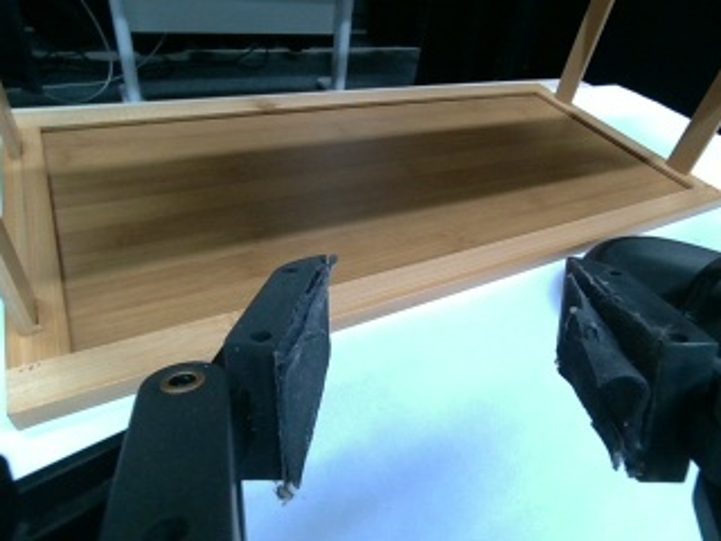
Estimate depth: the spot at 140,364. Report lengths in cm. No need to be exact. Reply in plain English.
Looking through the camera, the spot at 140,364 is about 19 cm away.

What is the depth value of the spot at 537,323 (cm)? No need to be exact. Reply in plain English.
The spot at 537,323 lies at roughly 24 cm from the camera.

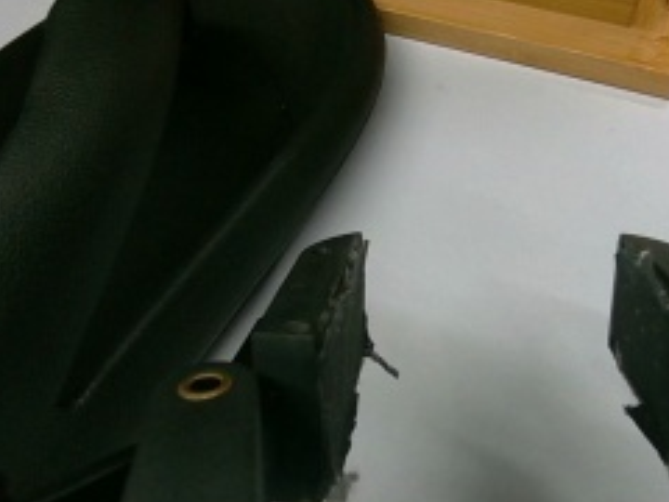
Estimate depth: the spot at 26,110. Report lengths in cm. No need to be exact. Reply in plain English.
Looking through the camera, the spot at 26,110 is about 13 cm away.

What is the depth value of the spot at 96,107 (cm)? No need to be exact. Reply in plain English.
The spot at 96,107 lies at roughly 13 cm from the camera.

